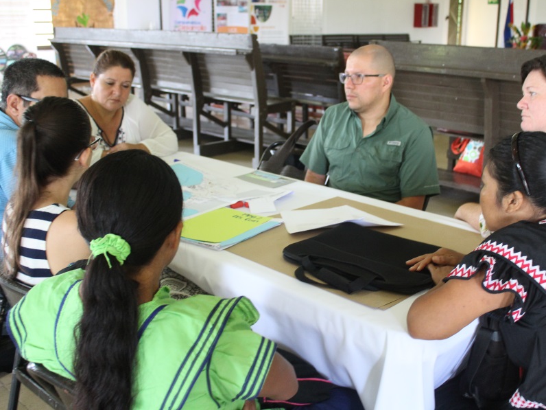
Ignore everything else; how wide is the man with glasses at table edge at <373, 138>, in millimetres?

roughly 489 millimetres

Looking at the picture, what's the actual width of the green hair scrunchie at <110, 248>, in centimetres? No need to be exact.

9 centimetres or so.

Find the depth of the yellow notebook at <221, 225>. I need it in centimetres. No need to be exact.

Roughly 274 centimetres from the viewpoint.

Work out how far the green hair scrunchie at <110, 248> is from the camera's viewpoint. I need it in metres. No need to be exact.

The camera is 1.93 metres from the green hair scrunchie at <110, 248>.

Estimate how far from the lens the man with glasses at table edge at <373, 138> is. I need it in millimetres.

3479 millimetres, roughly.

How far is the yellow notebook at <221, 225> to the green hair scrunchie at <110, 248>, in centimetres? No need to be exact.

Looks like 82 centimetres.

